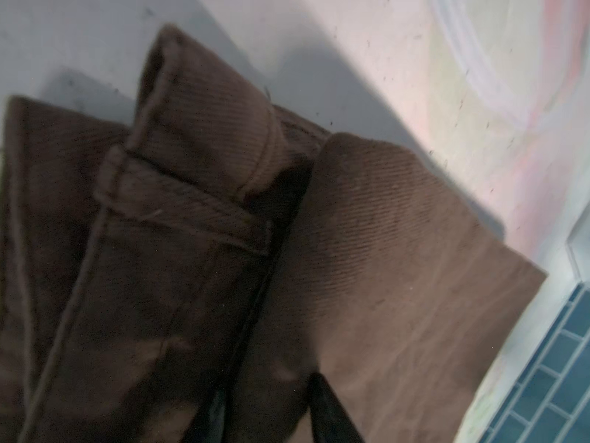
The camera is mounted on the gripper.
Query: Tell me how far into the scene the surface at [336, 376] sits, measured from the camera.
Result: 10.2cm
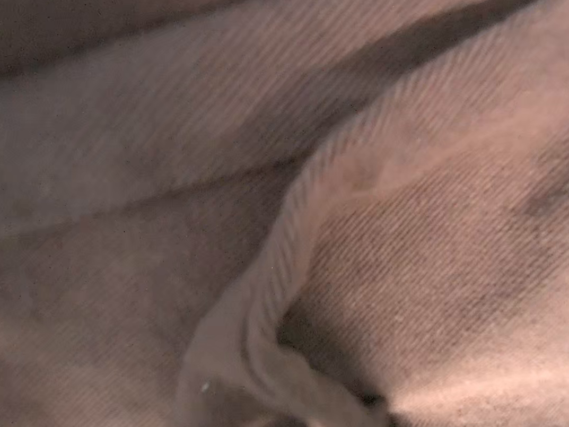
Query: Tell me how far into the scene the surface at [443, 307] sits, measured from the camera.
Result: 7.2cm
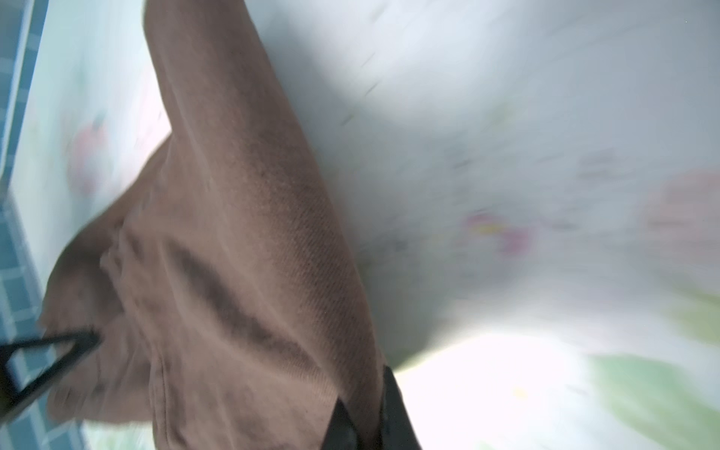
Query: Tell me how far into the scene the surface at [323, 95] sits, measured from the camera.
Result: 14.6cm
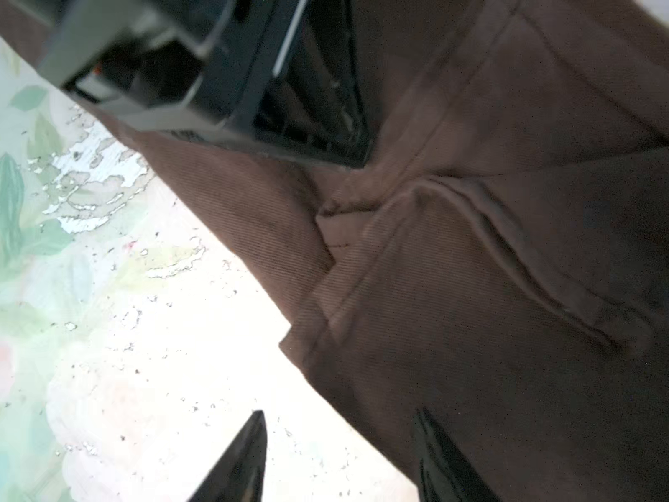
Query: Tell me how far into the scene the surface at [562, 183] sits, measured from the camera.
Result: 12.9cm
